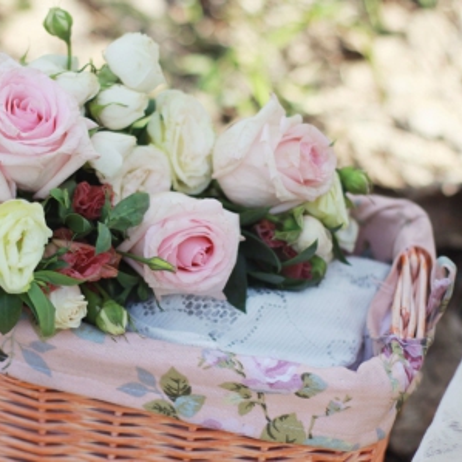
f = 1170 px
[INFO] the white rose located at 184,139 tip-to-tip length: 72 mm
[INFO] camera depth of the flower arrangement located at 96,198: 734 mm
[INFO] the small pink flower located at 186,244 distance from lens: 747 mm
